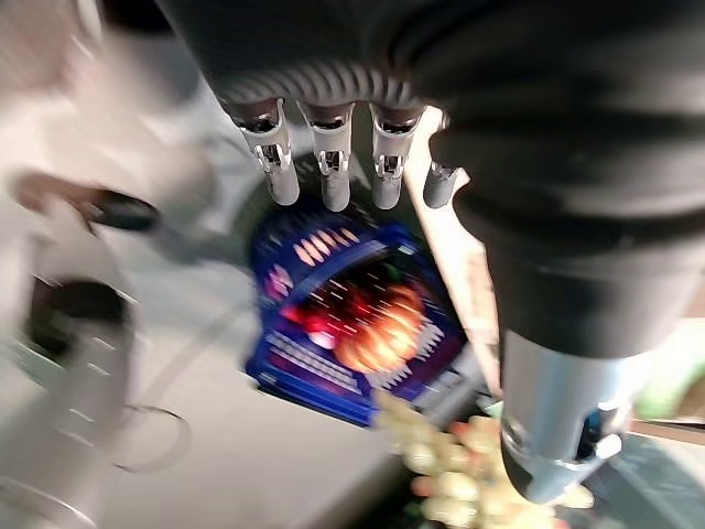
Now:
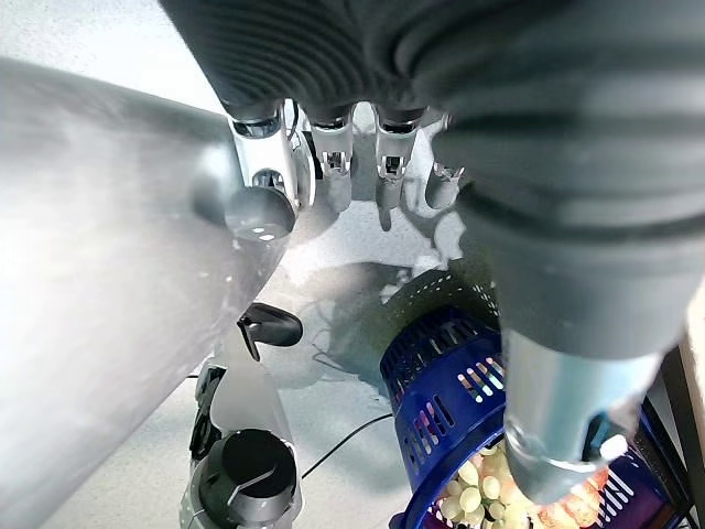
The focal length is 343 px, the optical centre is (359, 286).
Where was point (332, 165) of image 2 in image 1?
on the gripper
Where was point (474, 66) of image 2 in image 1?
on the gripper
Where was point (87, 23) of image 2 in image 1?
out of view
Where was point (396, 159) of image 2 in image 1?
on the gripper
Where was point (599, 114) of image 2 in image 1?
on the gripper
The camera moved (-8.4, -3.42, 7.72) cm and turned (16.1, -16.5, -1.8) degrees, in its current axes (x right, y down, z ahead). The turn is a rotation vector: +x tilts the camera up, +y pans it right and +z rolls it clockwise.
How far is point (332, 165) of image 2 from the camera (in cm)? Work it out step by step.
Same point in image 1: it moves with the camera, so can't triangulate
Estimated depth ≈ 14.5 cm
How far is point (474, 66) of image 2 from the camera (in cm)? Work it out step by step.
Same point in image 1: it moves with the camera, so can't triangulate
Estimated depth ≈ 5.2 cm
